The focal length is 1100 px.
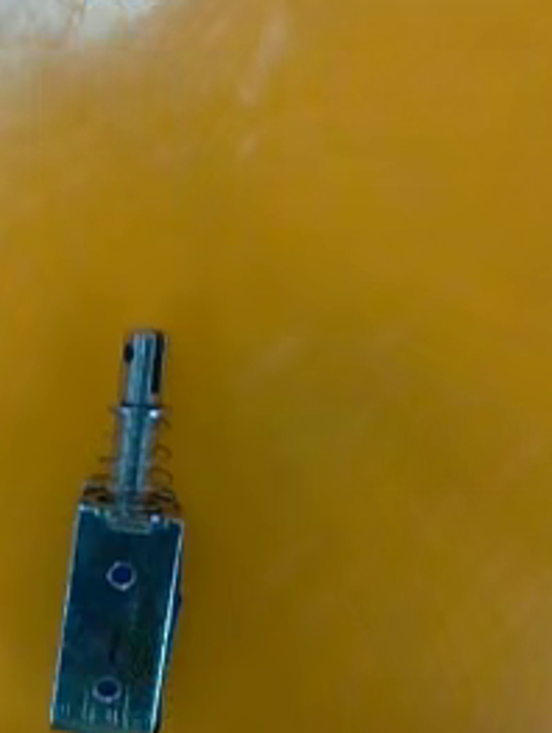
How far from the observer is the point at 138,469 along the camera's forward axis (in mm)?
142

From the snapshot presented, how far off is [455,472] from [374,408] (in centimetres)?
1.5

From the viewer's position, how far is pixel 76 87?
13.9 centimetres

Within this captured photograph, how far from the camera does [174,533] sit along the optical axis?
5.38 inches

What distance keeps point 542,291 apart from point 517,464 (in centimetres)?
2.4

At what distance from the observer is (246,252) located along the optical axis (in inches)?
5.76

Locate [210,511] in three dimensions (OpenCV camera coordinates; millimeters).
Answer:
(-9, 20, 152)

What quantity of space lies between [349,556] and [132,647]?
0.035m

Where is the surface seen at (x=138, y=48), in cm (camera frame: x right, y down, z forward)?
(-1.8, -4.0, 13.9)

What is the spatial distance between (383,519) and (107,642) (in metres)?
0.043

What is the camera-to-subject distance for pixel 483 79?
14.7cm

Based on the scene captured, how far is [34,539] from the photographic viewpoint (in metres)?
0.148

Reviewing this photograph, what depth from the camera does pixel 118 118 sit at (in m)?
0.140

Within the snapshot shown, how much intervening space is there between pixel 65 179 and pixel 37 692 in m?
0.072

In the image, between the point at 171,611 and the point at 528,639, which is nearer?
the point at 171,611

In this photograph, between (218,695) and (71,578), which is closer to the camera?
(71,578)

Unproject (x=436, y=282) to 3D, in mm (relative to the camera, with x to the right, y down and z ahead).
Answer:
(21, -11, 151)

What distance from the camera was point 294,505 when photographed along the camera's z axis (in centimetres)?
15.4

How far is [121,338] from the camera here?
14.5cm

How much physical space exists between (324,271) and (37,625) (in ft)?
0.207
